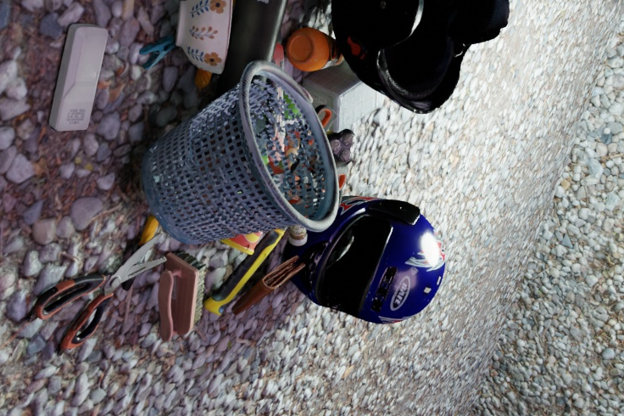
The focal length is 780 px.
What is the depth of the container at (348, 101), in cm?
129.3
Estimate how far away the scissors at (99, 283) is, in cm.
107.0
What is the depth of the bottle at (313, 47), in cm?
122.6
